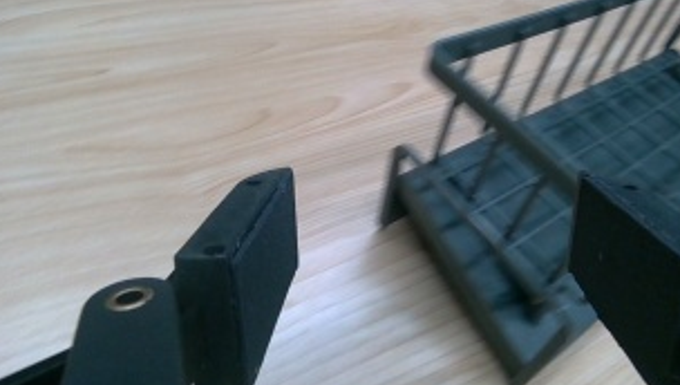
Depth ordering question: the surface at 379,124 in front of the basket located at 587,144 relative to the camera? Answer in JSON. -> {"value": false}
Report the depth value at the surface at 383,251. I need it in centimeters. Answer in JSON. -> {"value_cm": 22.6}
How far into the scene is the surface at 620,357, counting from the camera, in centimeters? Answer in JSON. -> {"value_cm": 20.0}
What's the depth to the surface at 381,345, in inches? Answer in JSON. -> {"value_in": 7.8}
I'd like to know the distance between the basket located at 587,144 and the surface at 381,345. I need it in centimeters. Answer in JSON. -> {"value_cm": 14.3}
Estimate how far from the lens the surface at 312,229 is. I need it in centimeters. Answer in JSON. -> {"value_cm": 23.0}
